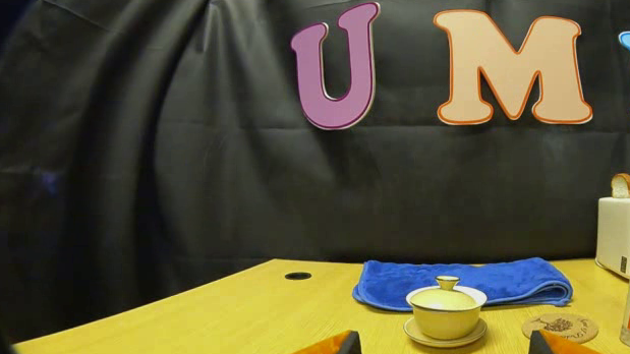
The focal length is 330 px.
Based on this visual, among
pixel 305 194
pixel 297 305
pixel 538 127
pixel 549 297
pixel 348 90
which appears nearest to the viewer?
pixel 549 297

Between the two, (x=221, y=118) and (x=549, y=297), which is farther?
(x=221, y=118)

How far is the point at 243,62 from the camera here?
0.845m

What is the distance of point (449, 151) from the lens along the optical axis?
62.0 centimetres

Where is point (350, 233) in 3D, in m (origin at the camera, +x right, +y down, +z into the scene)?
(0.078, 0.145, 0.731)

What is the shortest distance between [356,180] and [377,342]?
449 mm

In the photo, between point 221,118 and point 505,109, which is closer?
point 505,109

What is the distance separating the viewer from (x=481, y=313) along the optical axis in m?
0.345

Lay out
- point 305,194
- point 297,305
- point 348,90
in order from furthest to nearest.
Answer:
point 305,194, point 348,90, point 297,305

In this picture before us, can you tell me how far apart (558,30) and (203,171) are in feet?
3.011

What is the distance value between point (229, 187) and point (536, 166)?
2.364 feet

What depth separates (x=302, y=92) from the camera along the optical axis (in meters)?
0.774

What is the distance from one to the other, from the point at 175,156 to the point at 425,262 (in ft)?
2.211

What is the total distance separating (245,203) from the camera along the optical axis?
0.814 meters

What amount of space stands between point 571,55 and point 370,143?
505mm

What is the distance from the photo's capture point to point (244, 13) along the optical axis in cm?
85.6

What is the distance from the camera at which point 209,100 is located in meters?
0.818

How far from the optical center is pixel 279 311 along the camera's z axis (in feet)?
1.429

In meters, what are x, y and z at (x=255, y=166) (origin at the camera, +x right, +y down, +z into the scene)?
(-0.152, -0.031, 0.818)

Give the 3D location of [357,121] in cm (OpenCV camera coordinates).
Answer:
(8.5, -13.2, 67.4)

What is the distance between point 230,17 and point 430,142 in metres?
0.719

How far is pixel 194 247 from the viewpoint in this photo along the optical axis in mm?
779
